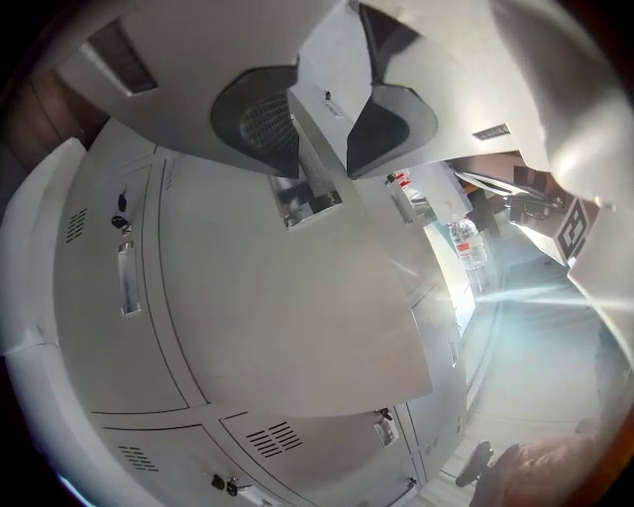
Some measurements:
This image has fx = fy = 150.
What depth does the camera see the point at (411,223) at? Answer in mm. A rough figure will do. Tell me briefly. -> About 377 mm.
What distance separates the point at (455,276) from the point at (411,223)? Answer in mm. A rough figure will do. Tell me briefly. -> Approximately 2450 mm.
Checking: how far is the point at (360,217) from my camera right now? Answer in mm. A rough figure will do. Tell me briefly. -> Maybe 101 mm.
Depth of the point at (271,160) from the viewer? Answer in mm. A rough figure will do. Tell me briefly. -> 73 mm.
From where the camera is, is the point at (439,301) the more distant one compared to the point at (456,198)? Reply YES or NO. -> NO
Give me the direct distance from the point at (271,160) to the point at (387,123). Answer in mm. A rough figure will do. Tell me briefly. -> Estimated: 64 mm.
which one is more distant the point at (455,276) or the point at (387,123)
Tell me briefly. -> The point at (455,276), by depth.
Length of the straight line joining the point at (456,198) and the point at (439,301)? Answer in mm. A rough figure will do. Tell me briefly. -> About 1164 mm apart.
